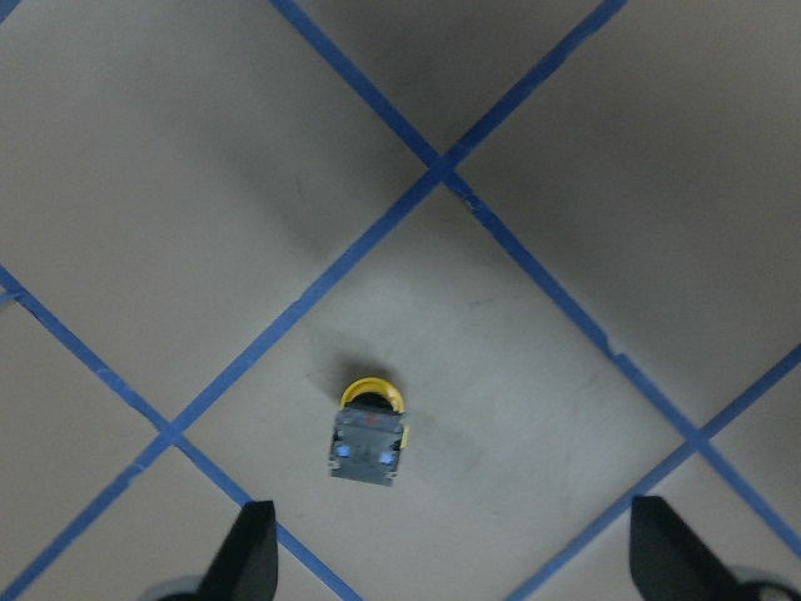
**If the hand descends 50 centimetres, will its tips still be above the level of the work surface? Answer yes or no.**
no

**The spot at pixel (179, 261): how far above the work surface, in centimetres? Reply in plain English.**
It's 0.0 centimetres up.

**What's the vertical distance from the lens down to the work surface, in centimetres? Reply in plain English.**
The camera is at 35.8 centimetres.

